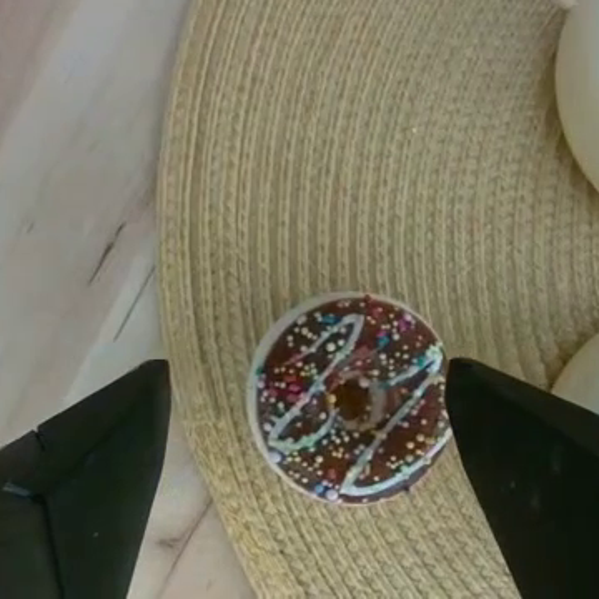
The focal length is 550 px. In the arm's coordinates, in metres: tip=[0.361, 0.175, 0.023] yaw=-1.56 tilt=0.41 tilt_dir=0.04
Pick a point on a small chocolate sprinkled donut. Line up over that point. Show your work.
Small chocolate sprinkled donut: pixel (351, 421)
Where the gripper would land: (320, 385)
Error right in the picture ≈ 0.007 m
Error up in the picture ≈ -0.008 m
Picture right, in the arm's axes = (cos(yaw), sin(yaw)) = (cos(-1.56), sin(-1.56)) = (0.011, -1.000)
Picture up, in the arm's axes = (-sin(yaw), cos(yaw)) = (1.000, 0.011)
Move = error right · picture right + error up · picture up = 0.007 · (0.011, -1.000) + (-0.008) · (1.000, 0.011) = (-0.008, -0.007) m
Target = tip + move = (0.361, 0.175) + (-0.008, -0.007) = (0.353, 0.168) m
Length of the move = √((-0.008)² + (-0.007)²) = 0.011 m
Already lined up (within 0.02 m)? 0.011 < 0.02, so yes
